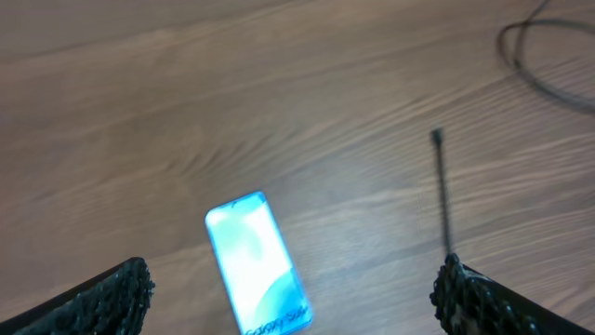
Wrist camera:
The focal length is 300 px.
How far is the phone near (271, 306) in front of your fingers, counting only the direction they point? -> The phone near (271, 306): 0.150 m.
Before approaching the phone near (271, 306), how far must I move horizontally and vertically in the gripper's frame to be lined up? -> The gripper should go 0.027 m left and 0.199 m down.
